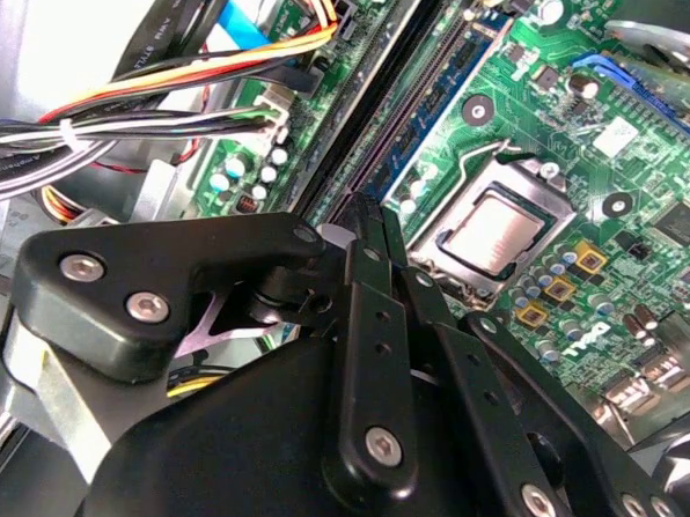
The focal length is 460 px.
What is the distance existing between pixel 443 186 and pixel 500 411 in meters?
0.120

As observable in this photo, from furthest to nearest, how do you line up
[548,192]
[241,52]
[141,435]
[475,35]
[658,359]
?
[658,359], [548,192], [475,35], [241,52], [141,435]

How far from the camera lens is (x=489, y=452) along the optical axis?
0.074 m

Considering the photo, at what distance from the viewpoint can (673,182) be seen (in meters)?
0.187

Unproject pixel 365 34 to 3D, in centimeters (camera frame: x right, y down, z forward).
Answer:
(0.7, -7.7, 15.6)

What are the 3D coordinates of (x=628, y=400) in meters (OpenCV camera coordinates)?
(0.153, 0.077, 0.249)

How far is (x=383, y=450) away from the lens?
0.066m

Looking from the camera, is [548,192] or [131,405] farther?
[548,192]

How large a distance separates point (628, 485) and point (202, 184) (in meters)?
0.176

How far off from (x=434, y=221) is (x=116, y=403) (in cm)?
15.2

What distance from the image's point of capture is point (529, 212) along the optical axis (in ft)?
0.629

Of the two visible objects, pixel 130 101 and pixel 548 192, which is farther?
pixel 548 192

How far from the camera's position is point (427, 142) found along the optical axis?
0.592 feet

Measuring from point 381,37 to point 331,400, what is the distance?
0.125m

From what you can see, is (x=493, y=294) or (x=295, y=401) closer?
(x=295, y=401)

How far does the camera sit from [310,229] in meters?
0.124

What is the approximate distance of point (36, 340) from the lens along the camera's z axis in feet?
0.240

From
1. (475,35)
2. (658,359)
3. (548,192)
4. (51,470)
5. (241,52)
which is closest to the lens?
(241,52)

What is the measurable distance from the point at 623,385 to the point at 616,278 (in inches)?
2.87

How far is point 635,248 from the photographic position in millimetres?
197

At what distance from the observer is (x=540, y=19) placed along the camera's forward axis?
0.156 meters

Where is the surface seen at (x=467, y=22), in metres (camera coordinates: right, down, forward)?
(0.041, -0.080, 0.154)

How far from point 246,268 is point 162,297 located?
0.091 ft
